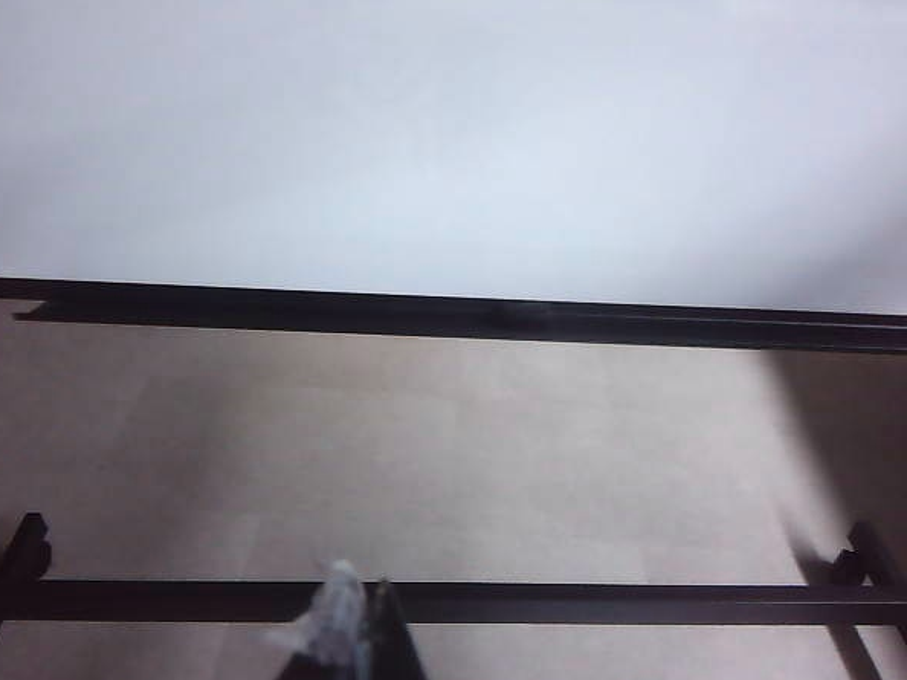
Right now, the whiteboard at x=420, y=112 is 32.9 centimetres from the gripper tips.
